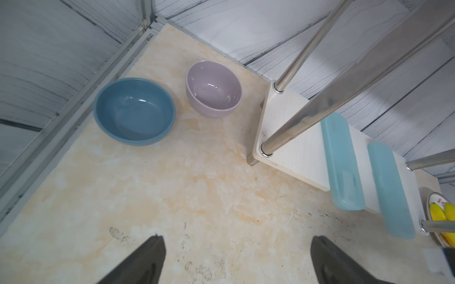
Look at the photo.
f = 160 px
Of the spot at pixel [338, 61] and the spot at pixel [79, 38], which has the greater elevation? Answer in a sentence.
It's the spot at pixel [338, 61].
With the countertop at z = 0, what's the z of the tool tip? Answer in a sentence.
The tips are 19.9 cm up.
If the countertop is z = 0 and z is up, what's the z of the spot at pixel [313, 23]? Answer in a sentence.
It's 14.6 cm up.
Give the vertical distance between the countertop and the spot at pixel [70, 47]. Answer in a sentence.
It's 2.6 cm up.
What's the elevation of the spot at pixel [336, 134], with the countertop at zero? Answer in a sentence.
Its height is 8.0 cm.
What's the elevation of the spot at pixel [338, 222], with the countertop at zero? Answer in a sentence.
Its height is 0.0 cm.
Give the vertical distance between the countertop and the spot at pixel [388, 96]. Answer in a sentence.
Its height is 11.5 cm.
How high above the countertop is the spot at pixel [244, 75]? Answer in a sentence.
Its height is 0.0 cm.
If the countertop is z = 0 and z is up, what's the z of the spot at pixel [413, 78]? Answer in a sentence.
Its height is 17.1 cm.
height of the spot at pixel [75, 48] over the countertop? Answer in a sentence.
Its height is 1.8 cm.
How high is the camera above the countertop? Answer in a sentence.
It's 29.9 cm up.
